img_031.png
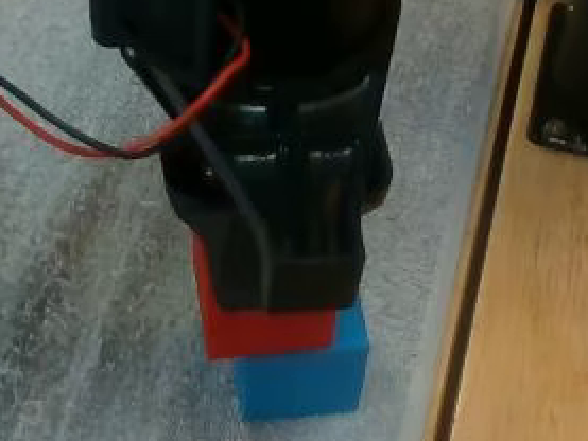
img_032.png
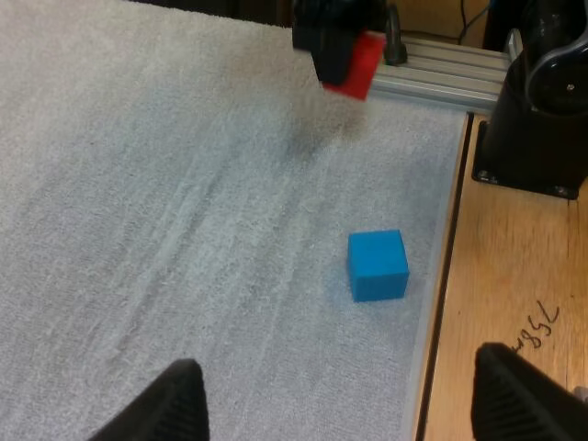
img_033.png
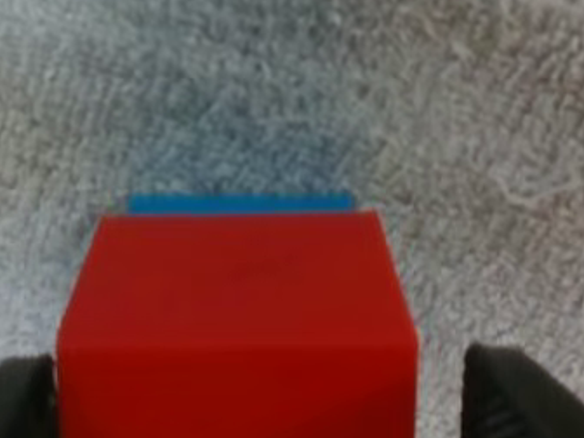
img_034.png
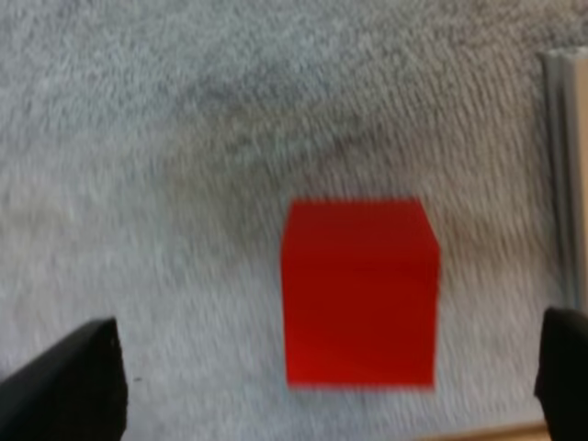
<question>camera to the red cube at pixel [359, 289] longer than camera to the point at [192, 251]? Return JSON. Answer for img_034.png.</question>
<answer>{"result": false}</answer>
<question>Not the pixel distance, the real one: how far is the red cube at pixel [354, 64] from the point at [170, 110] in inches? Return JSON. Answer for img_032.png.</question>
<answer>{"result_in": 9.1}</answer>
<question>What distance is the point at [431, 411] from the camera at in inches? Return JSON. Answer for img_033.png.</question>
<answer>{"result_in": 8.5}</answer>
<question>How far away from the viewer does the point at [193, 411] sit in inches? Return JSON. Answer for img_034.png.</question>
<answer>{"result_in": 8.0}</answer>
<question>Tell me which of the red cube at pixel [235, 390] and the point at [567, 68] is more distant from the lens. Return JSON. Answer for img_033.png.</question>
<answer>{"result": "point at [567, 68]"}</answer>
